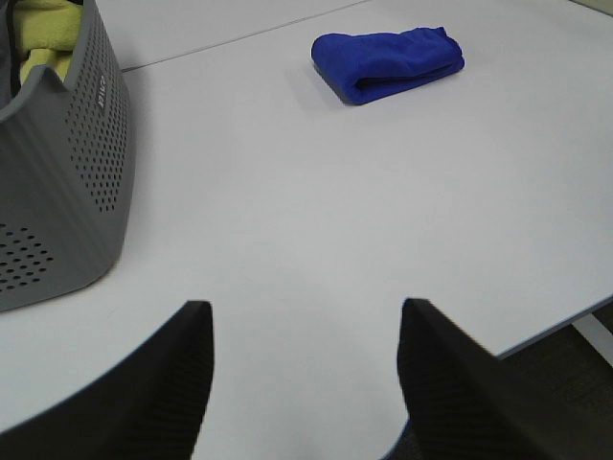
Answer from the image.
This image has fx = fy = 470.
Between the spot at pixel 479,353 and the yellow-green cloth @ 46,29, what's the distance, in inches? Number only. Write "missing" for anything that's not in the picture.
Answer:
20.4
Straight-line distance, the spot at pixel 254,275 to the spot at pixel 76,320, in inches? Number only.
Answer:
6.2
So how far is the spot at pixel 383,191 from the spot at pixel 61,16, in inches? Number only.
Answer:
14.6
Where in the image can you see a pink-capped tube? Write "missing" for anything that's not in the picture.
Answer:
missing
